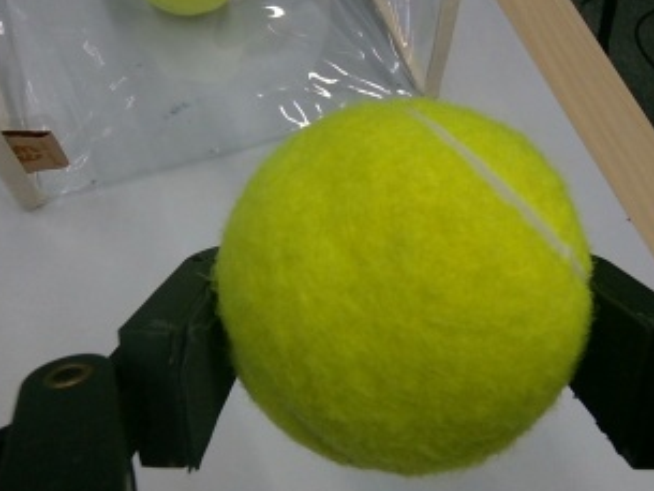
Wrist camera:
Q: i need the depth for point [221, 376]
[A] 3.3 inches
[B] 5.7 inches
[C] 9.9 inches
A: A
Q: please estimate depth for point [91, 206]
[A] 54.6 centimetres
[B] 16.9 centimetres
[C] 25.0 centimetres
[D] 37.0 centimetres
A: C
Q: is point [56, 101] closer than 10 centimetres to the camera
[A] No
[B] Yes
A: A
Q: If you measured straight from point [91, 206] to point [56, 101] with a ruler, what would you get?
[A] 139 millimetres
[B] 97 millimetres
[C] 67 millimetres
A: C
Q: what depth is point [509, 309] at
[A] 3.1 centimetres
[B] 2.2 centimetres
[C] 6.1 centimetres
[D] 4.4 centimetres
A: C
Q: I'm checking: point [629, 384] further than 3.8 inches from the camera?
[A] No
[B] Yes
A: A
